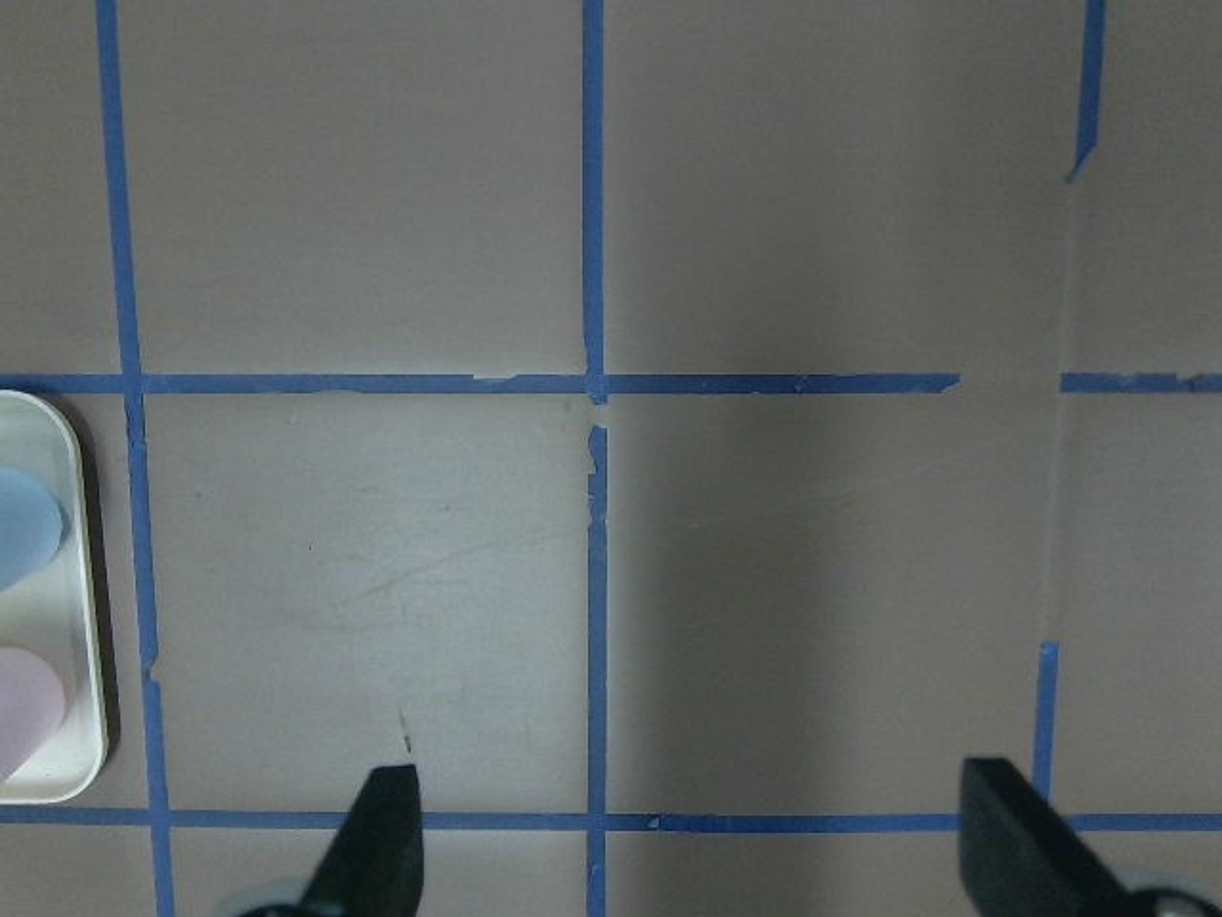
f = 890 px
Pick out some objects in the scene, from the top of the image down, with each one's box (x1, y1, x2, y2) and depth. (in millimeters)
white tray: [0, 392, 107, 804]; 475 mm
light blue cup: [0, 466, 63, 590]; 446 mm

